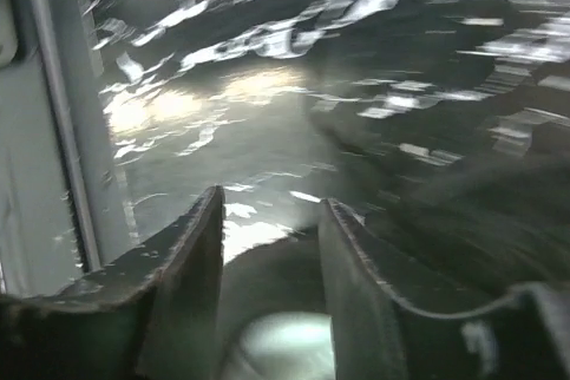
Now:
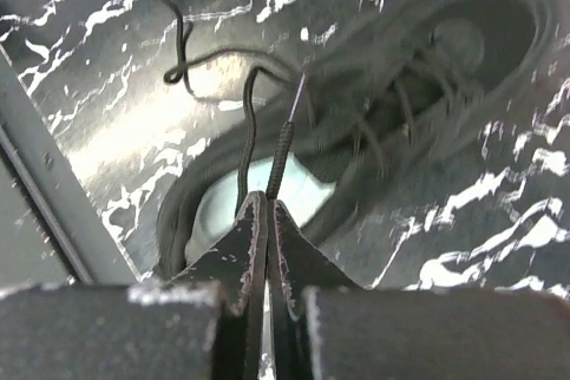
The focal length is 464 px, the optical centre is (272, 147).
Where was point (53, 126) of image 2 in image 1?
[122, 152]
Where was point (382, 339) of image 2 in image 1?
on the gripper
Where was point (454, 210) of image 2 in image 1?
out of view
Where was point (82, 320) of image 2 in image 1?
on the gripper
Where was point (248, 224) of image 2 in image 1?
on the gripper
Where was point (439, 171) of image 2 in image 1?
hidden
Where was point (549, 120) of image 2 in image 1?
out of view
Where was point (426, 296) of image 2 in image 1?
on the gripper
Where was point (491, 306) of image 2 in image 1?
on the gripper
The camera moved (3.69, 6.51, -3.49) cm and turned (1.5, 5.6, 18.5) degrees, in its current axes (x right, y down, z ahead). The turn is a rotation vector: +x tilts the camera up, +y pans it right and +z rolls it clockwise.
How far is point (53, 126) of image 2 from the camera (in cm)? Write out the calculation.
In image 1: (122, 152)
Lens distortion: small
With the camera's turn undone = (122, 152) rotated by (-1.5, -5.6, -18.5) degrees = (82, 221)
Parallax in y = 221 - 126 = 95 px
Pixels from centre = 221 - 147 = 74 px
Depth = (focal length * move down - pixels from centre * move ahead) / parallax = (464 * 6.51 - 74 * (-3.49)) / 95 = (3020.64 - (-258.26)) / 95 = 3278.9 / 95 = 34.5 cm
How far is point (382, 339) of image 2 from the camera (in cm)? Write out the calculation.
In image 1: it moves with the camera, so can't triangulate
Depth by eye ~ 3.3 cm
